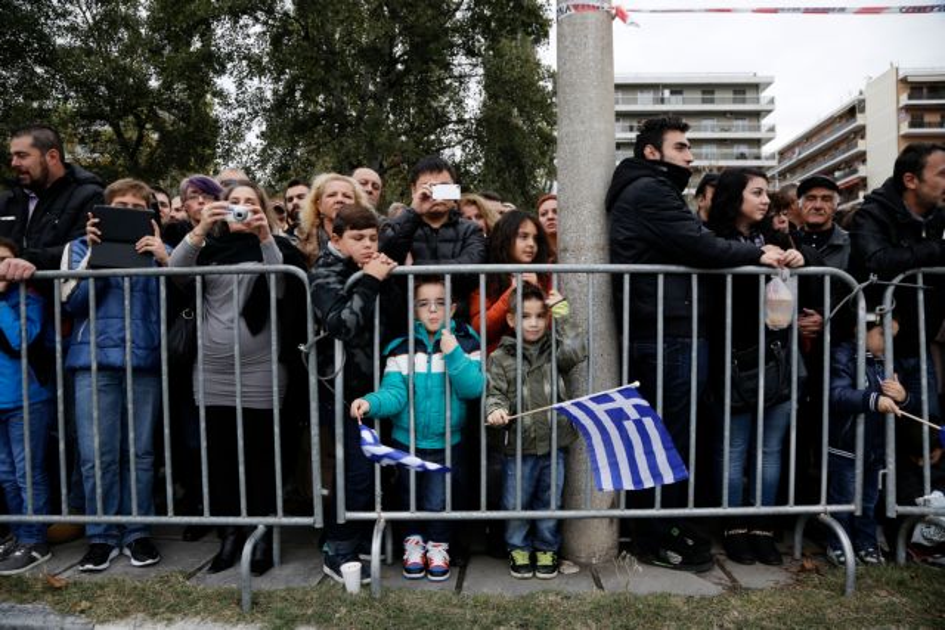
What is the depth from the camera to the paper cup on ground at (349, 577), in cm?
326.0
